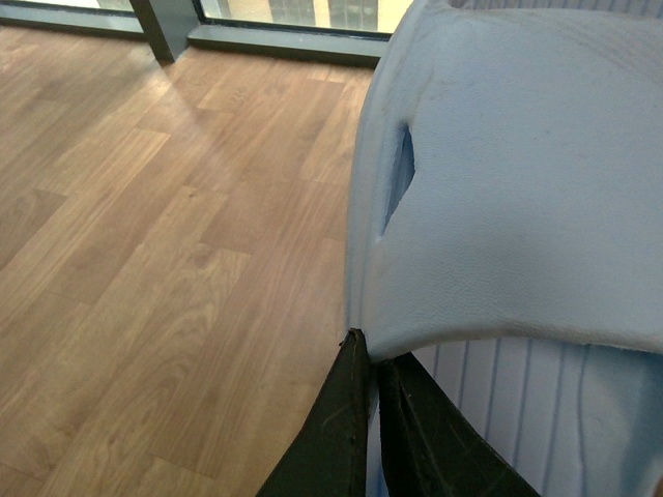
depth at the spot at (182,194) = 86.9 cm
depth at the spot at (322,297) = 69.3 cm
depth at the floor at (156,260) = 78.1 cm
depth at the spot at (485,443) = 6.6 cm
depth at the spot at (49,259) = 81.2 cm
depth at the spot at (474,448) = 6.4 cm
